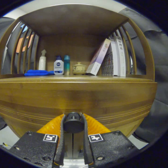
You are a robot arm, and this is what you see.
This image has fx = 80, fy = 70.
> Quick one: the drawer knob at (73, 123) nearer the lens than the surface at (49, 96)?
A. No B. Yes
B. Yes
> Where along the depth axis is the surface at (78, 49), counting from the camera?
A. 274 mm B. 461 mm C. 163 mm
B. 461 mm
> what depth is the surface at (134, 101) at
A. 55 mm B. 160 mm C. 94 mm
B. 160 mm
> I'd like the distance from the camera to the surface at (67, 52).
A. 455 mm B. 883 mm
A. 455 mm
